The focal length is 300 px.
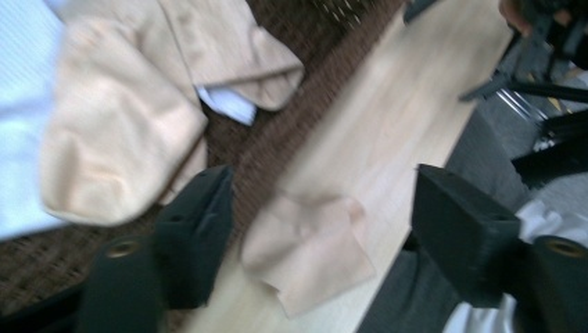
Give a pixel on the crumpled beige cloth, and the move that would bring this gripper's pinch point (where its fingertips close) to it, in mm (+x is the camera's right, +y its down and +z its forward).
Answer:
[118, 139], offset (-123, -25, 80)

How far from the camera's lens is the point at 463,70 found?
1.120 feet

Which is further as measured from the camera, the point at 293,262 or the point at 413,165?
the point at 413,165

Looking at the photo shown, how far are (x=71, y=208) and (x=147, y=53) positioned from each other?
0.114 meters

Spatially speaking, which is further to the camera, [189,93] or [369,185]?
[369,185]

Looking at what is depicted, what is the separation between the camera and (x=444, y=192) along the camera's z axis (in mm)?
82

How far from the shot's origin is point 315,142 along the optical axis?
0.902ft

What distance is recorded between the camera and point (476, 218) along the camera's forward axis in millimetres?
69

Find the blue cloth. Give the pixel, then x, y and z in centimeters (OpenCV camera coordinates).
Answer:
[20, 104], at (-17.9, -4.1, 19.5)

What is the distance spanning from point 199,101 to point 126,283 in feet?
0.635

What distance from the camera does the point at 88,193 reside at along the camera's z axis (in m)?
0.187

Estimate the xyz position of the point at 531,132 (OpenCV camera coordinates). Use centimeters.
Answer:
(98.6, -14.2, 123.8)

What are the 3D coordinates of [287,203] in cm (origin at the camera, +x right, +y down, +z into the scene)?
(-0.6, 3.1, 26.0)

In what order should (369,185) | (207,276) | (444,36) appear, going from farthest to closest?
(444,36) → (369,185) → (207,276)

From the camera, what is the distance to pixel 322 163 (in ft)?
0.899

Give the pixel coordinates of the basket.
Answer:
(287, 131)

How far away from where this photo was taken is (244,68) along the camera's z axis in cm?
22.7

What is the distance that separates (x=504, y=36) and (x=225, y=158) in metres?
0.373

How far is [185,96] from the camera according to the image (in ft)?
0.701

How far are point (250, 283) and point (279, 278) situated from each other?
0.024 meters
